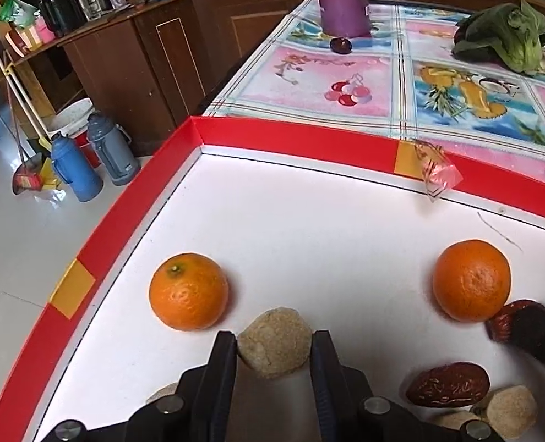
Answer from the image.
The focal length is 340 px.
<question>Give the depth of the red-rimmed tray near (296, 137) relative to the camera. Give it in centimeters.</question>
<answer>18.6 cm.</answer>
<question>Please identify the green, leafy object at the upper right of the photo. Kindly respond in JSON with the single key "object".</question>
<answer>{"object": "leafy vegetable"}</answer>
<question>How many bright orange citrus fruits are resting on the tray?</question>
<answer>Two citrus fruits.</answer>
<question>quick q: the surface at (70, 34) under 240 cm from the cam? Reply YES or NO.</question>
<answer>YES.</answer>
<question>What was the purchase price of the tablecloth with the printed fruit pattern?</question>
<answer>The photo cannot tell.</answer>
<question>For this image, determine the depth of the surface at (116, 177). Give it in centimeters.</question>
<answer>146.3 cm.</answer>
